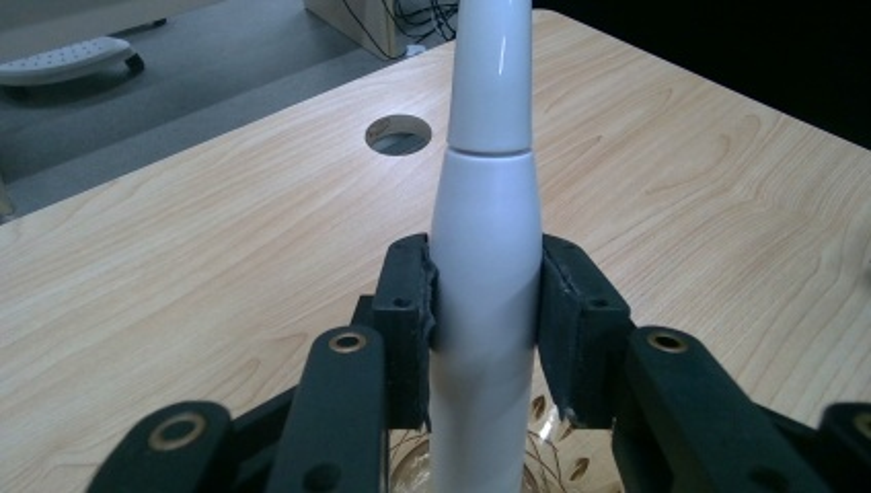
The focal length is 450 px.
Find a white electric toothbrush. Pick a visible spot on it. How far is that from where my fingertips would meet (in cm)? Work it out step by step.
Where the fingertips would meet: pixel (473, 276), depth: about 11.4 cm
White electric toothbrush: pixel (485, 237), depth: about 8.8 cm
Ahead = object depth - fingertip depth = 8.8 - 11.4 = -2.6 cm
Right of the fingertips: about 0.0 cm
Down from the fingertips: about -0.9 cm
Distance = sqrt(ahead^2 + right^2 + down^2) = sqrt((-2.6)^2 + 0.0^2 + (-0.9)^2) = 2.8 cm
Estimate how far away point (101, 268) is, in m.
0.26
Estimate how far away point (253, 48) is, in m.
1.63
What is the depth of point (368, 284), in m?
0.25
